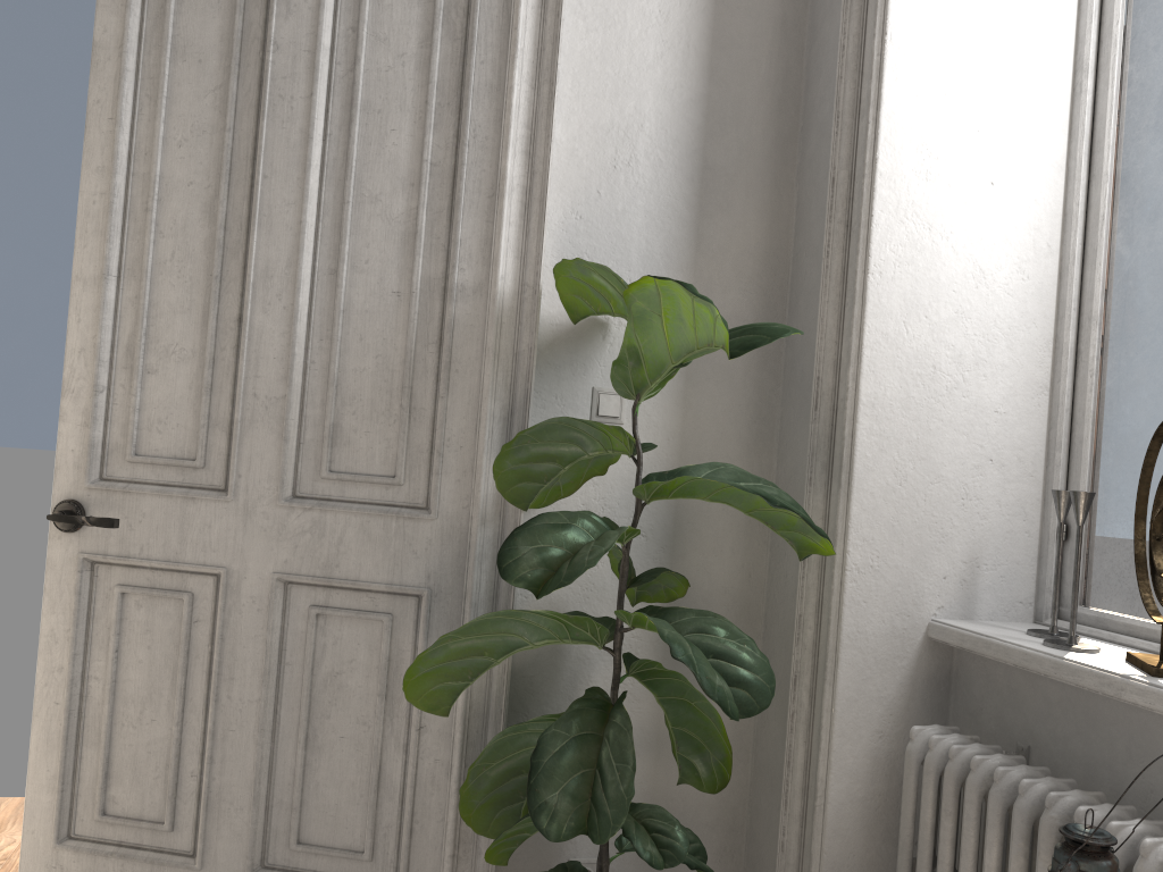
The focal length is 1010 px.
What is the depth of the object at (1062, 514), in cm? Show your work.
Edges: (1069, 491), (1044, 638)
Real size ~ 29.4 cm
Size in the image = sqrt((1069 - 1044)**2 + (638 - 491)**2) = 149 px
Depth = focal length * real size / size in the image = 1010 * 29.4 / 149 = 199.3 cm
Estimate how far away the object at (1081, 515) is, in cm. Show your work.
Edges: (1095, 492), (1066, 650)
Real size ~ 29.6 cm
Size in the image = sqrt((1095 - 1066)**2 + (650 - 492)**2) = 161 px
Depth = focal length * real size / size in the image = 1010 * 29.6 / 161 = 185.7 cm
